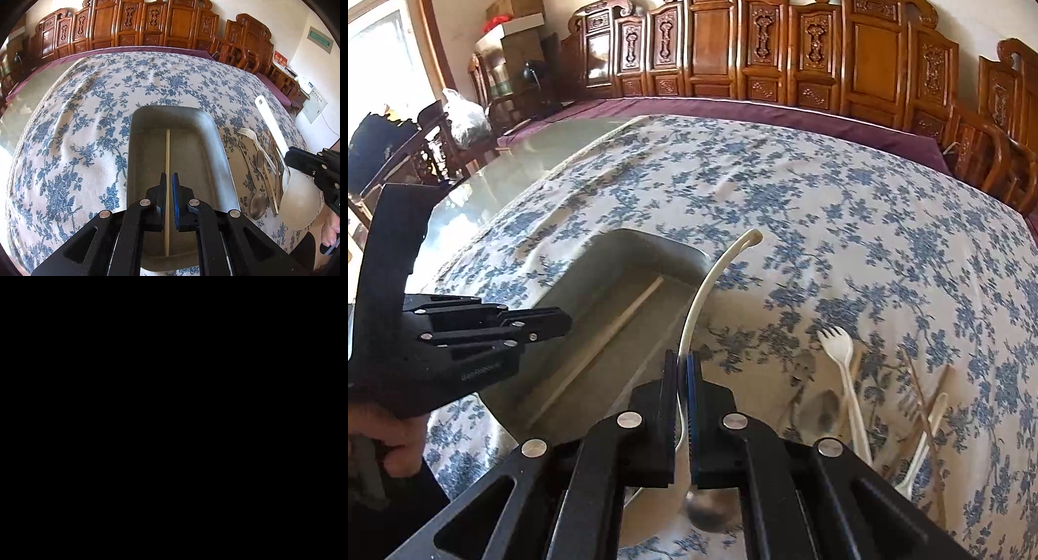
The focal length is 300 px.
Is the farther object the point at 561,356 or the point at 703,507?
the point at 561,356

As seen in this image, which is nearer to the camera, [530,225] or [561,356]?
[561,356]

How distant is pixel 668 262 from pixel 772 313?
110 mm

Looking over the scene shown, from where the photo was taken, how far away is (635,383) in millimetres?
239

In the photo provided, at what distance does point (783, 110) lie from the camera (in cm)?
99.3

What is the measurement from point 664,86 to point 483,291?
1361 mm

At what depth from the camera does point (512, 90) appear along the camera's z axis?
1322 mm

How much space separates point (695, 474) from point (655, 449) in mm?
12

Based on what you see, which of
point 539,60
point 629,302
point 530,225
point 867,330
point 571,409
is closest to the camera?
point 571,409

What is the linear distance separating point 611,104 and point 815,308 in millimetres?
1469

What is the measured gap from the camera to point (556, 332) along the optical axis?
20.2 cm

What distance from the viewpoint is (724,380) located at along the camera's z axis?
0.23m

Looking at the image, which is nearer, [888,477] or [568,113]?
[888,477]

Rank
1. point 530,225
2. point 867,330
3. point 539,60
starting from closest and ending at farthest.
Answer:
point 867,330
point 530,225
point 539,60

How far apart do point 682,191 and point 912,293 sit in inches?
13.02

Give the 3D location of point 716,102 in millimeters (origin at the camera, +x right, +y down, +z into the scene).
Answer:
(104, -744, 1115)

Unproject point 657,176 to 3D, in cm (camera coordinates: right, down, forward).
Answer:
(-5.6, -16.5, 46.6)

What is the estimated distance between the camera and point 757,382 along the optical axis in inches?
9.05

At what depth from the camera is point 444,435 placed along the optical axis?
200 millimetres

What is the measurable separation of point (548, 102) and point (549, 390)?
185.3 cm

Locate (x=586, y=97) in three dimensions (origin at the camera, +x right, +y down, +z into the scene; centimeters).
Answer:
(-62.8, -111.7, 151.9)

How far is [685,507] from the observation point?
0.17m

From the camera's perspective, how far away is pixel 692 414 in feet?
0.28
